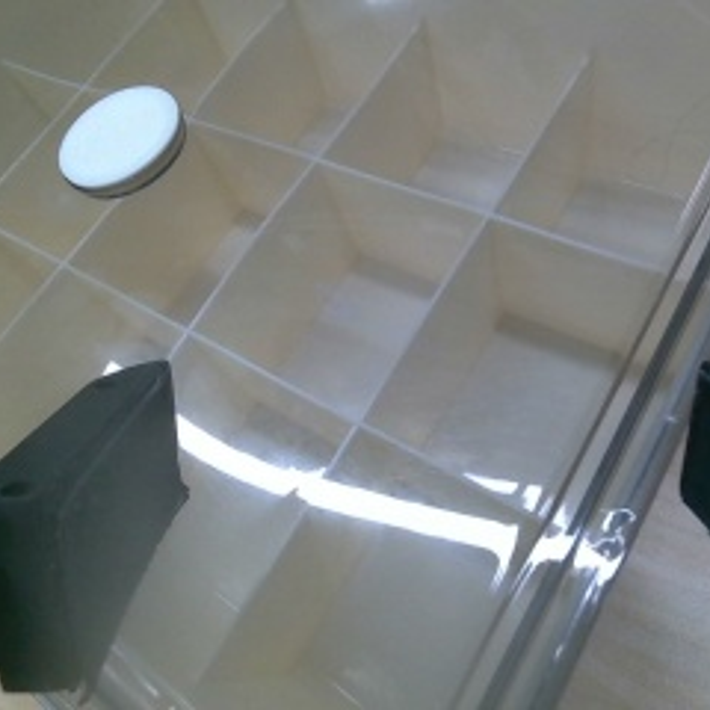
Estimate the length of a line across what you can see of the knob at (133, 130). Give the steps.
Actual size ≈ 3.4 cm
Edges: (76, 188), (170, 94)
Apparent size = √((170 - 76)² + (188 - 94)²) = 133 px
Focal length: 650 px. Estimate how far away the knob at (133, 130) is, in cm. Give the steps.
Distance = focal length × actual size / apparent size = 650 × 3.4 / 133 = 16.6 cm
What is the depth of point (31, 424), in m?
0.204
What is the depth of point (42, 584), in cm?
6.3
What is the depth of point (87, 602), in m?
0.069
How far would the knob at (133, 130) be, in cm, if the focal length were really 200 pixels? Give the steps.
Distance = focal length × actual size / apparent size = 200 × 3.4 / 133 = 5.1 cm
